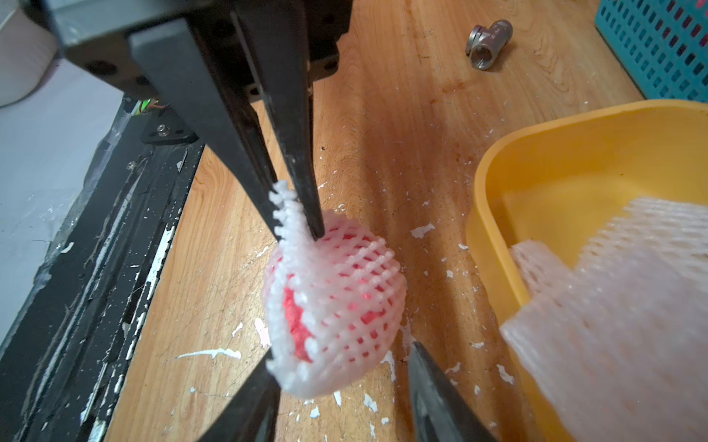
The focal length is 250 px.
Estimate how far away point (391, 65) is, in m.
0.33
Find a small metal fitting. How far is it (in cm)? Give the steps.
Position in the image: (488, 44)
Edge pixels: (471, 31), (500, 50)
Apparent size = √((500 - 471)² + (50 - 31)²) = 35 px
Real size ≈ 3.9 cm
Distance from the camera = focal length · real size / apparent size = 250 · 3.9 / 35 = 27.9 cm
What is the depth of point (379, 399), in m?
0.19
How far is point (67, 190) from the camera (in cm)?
31.5
